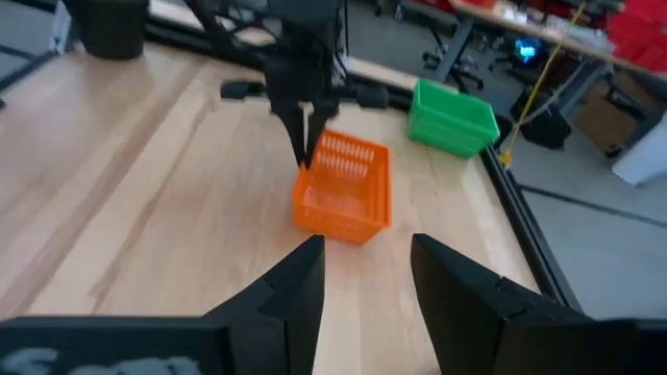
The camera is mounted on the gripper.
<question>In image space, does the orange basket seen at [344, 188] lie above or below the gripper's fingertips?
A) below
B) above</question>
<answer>B</answer>
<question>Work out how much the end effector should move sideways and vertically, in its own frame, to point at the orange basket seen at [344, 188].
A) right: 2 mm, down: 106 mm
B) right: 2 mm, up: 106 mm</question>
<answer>A</answer>
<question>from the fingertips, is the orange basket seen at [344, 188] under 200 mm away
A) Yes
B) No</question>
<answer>B</answer>
